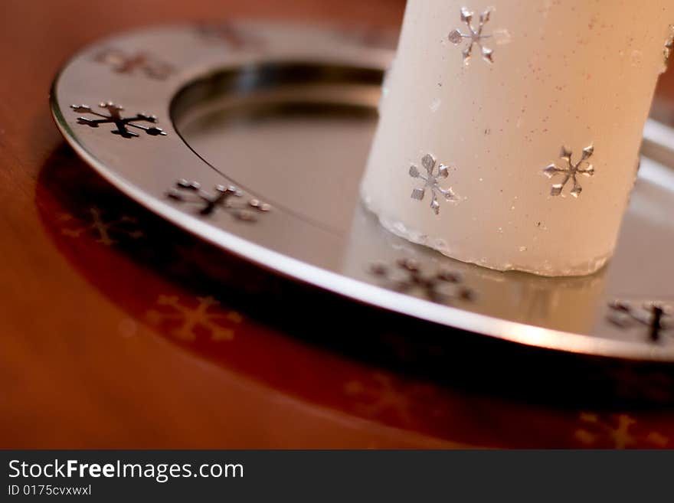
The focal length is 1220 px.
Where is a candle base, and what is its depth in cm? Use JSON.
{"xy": [485, 260], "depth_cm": 36.4}
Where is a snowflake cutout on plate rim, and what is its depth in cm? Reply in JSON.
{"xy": [423, 281], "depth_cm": 33.6}
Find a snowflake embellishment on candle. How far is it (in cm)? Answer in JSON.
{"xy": [432, 182], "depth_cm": 36.2}
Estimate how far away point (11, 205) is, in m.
0.366
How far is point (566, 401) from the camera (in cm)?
33.5
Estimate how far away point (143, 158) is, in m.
0.367
